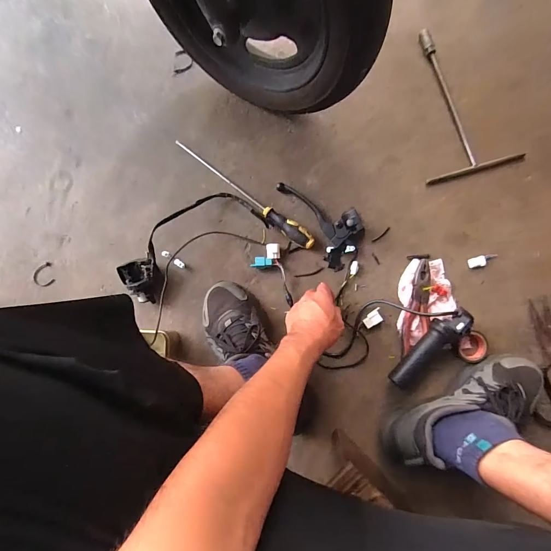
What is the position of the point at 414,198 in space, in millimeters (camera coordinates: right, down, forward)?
(270, -150, 614)

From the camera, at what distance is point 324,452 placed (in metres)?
0.550

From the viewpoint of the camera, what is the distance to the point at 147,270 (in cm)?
58.0

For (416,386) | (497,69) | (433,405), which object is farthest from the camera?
(497,69)

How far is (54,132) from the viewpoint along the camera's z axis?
67.4 cm

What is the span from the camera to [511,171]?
62.1 cm

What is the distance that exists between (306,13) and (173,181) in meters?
0.365

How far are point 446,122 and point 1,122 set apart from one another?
93.2 centimetres

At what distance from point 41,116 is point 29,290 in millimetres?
377

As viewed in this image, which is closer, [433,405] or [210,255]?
[433,405]

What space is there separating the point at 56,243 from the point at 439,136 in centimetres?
79.2

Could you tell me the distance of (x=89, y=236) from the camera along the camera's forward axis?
636 mm

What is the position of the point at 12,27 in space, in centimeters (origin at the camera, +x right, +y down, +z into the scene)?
(-59.4, -56.0, 71.2)

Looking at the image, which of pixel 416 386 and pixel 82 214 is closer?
pixel 416 386

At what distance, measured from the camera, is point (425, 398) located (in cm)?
55.4

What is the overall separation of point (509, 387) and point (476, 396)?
5.3 cm

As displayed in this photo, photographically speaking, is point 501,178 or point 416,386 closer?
point 416,386

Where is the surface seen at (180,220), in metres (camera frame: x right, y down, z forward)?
(-0.189, -0.109, 0.625)

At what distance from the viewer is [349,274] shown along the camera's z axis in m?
0.594

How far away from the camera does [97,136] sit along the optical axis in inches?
26.33

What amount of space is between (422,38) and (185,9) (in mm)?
479

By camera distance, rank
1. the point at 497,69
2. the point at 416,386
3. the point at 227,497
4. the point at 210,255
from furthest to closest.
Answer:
the point at 497,69, the point at 210,255, the point at 416,386, the point at 227,497

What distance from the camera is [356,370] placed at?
1.877 ft
